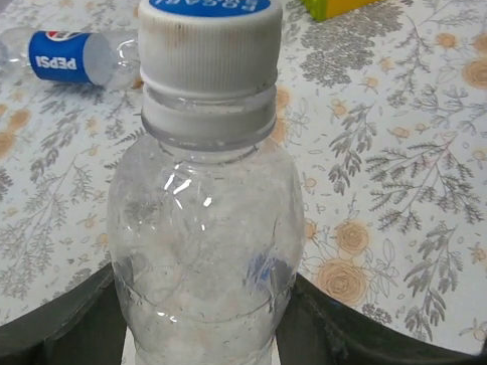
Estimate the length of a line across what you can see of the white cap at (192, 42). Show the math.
Actual size ≈ 2.8 cm
Edge pixels: (139, 42), (280, 42)
Size in the image = 280 - 139 = 141 px
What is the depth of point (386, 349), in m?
0.069
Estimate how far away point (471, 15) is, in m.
0.416
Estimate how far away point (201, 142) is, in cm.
8.6
